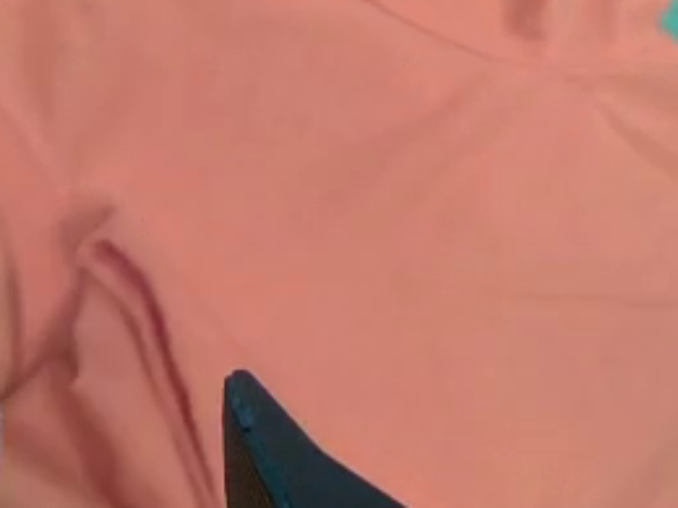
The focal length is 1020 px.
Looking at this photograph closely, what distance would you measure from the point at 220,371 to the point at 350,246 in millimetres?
57

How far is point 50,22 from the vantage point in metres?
0.28

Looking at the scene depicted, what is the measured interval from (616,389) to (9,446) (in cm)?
20.5

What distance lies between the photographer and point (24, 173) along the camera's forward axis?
273 millimetres

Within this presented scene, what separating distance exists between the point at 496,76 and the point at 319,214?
78mm

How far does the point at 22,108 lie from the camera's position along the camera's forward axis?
0.27 metres

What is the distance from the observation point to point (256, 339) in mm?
305

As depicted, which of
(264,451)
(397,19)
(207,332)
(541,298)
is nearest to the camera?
(264,451)

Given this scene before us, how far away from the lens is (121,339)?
0.934 feet

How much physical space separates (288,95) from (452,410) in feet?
0.37

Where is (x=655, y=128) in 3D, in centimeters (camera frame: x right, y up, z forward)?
(10.6, 4.3, 37.3)

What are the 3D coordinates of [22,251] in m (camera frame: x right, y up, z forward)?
(-0.087, 0.001, 0.272)

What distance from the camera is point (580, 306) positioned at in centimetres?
35.8

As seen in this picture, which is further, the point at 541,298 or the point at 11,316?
the point at 541,298

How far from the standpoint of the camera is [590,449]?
1.179ft

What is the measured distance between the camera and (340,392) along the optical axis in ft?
1.04

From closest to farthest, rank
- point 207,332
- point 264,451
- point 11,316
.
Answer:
1. point 264,451
2. point 11,316
3. point 207,332

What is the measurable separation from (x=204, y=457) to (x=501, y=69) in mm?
158

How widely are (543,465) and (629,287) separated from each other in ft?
0.22

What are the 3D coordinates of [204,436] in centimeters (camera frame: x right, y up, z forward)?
(-3.9, -5.2, 29.1)

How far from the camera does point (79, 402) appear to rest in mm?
277

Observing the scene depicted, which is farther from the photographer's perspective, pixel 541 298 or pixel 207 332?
pixel 541 298

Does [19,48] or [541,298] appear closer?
[19,48]
